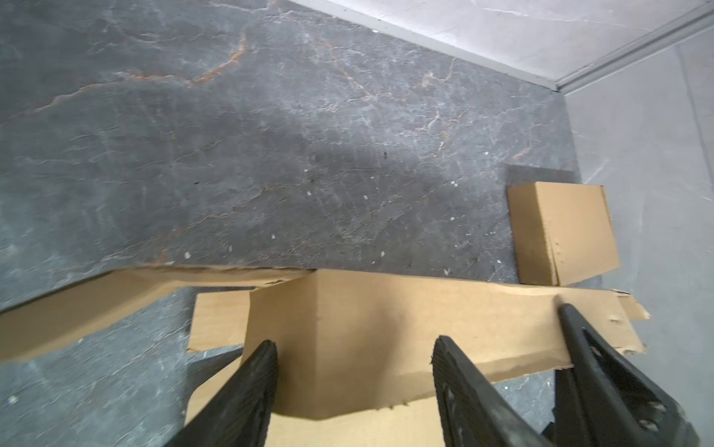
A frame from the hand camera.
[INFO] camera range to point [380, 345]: 10 cm.
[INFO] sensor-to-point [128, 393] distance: 19 cm.
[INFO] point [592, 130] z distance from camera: 64 cm.
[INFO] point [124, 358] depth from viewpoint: 19 cm.
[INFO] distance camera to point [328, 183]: 29 cm.
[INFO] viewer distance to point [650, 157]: 56 cm.
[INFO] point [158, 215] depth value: 21 cm.
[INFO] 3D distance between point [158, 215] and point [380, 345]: 21 cm.
